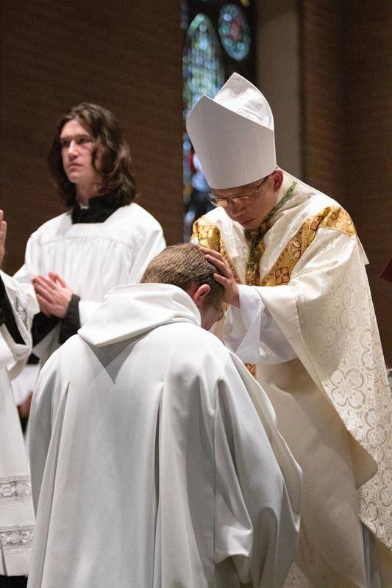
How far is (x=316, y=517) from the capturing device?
11.6 ft

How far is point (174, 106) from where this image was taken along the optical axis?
726 cm

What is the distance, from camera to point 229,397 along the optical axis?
2.50 m

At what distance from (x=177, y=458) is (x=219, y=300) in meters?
0.64

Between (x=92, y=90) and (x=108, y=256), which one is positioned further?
(x=92, y=90)

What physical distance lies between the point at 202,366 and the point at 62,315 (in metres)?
2.19

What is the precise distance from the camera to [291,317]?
351 centimetres

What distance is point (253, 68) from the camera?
820 centimetres

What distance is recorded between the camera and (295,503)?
266 cm

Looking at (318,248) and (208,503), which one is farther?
(318,248)

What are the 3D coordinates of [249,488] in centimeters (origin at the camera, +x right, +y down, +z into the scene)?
(14, 50, 250)

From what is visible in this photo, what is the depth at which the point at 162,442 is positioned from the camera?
8.10ft

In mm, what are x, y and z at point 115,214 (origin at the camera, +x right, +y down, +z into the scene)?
(-411, -406, 5023)

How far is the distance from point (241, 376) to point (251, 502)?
34 cm

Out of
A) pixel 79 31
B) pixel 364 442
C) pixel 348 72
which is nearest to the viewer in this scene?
pixel 364 442

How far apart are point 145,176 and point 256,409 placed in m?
4.43

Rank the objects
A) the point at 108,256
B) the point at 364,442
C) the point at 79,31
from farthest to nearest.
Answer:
the point at 79,31 → the point at 108,256 → the point at 364,442

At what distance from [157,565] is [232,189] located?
1.74 metres

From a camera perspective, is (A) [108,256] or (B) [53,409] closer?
(B) [53,409]

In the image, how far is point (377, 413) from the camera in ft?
11.8

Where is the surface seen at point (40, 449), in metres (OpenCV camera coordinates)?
(-0.44, 0.44, 2.76)

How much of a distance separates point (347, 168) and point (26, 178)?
3059 millimetres

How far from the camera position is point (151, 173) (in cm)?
698
